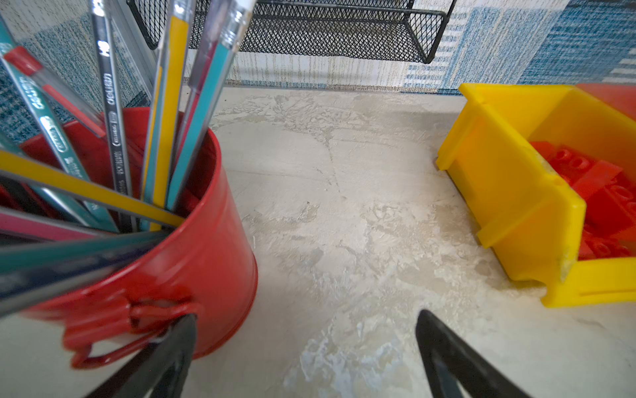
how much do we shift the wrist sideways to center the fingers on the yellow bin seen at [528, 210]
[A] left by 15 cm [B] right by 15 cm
[B] right by 15 cm

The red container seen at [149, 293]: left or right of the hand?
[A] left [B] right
[A] left

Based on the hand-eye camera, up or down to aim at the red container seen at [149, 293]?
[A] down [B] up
[B] up

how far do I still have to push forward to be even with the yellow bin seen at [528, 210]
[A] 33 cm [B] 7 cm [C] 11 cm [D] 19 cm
[B] 7 cm

